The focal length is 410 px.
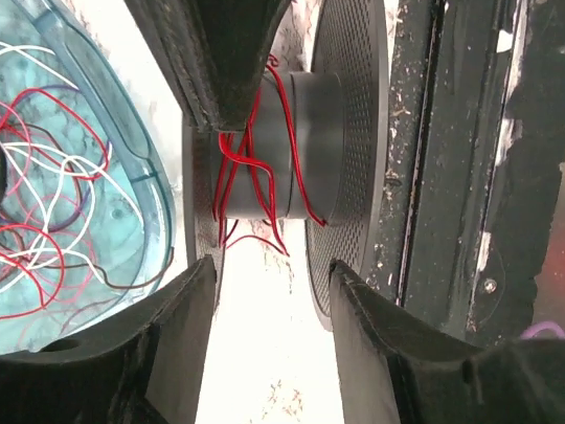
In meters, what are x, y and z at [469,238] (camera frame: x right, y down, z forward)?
(0.164, 0.023, 0.356)

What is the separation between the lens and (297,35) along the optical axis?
31.2cm

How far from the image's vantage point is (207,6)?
0.261ft

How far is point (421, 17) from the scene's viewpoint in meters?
0.32

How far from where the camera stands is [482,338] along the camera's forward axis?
1.231ft

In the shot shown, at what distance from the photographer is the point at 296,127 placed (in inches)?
7.86

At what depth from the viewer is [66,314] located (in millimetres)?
345

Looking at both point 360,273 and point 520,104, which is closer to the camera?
point 360,273

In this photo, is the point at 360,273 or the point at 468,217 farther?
the point at 468,217

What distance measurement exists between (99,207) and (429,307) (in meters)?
0.30

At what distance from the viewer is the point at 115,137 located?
237 mm

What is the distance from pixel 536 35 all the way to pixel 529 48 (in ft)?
0.04

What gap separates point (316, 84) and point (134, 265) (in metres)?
0.22

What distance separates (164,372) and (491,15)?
35.3cm

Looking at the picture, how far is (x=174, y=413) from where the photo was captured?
0.313 ft

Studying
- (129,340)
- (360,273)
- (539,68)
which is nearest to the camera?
(129,340)

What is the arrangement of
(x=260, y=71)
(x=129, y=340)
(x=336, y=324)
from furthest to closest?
(x=336, y=324)
(x=260, y=71)
(x=129, y=340)

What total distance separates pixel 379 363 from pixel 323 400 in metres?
0.35

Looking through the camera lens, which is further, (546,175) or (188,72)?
(546,175)

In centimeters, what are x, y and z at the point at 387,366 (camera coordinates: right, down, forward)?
(1.6, 2.4, 6.2)

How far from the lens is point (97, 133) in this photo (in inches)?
12.43

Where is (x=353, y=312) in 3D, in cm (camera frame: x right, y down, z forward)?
(1.7, 2.4, 9.6)

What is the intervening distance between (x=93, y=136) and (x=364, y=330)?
29.5 centimetres
